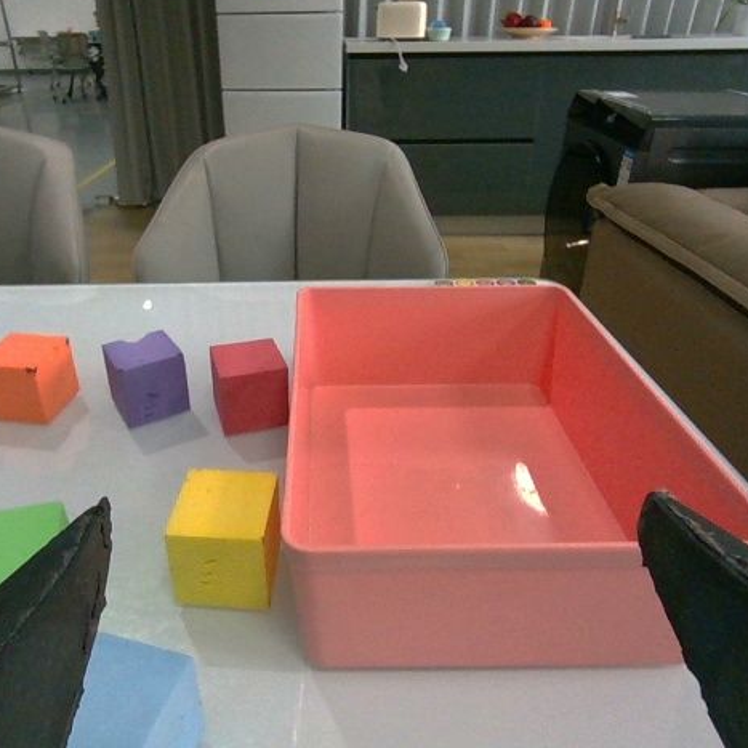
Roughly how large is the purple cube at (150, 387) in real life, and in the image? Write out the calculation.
Actual size: about 7.2 cm
Opposite edges: (139, 342), (158, 418)
Size in pixels = sqrt((158 - 139)^2 + (418 - 342)^2) = 78 px
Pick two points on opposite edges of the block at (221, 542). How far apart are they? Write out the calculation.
Actual size: about 8.4 cm
Opposite edges: (219, 605), (225, 471)
Size in pixels = sqrt((225 - 219)^2 + (605 - 471)^2) = 134 px
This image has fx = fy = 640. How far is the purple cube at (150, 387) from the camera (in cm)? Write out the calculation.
Distance from the camera = focal length * actual size / size in pixels = 640 * 7.2 / 78 = 59.1 cm
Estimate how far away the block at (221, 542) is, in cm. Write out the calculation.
Distance from the camera = focal length * actual size / size in pixels = 640 * 8.4 / 134 = 40.1 cm
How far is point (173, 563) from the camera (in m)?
0.390
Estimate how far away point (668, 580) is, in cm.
9.2
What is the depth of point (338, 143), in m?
1.022
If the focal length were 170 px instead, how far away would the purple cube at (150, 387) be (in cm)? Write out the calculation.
Distance from the camera = focal length * actual size / size in pixels = 170 * 7.2 / 78 = 15.7 cm
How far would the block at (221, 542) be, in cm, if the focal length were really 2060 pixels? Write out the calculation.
Distance from the camera = focal length * actual size / size in pixels = 2060 * 8.4 / 134 = 129.1 cm
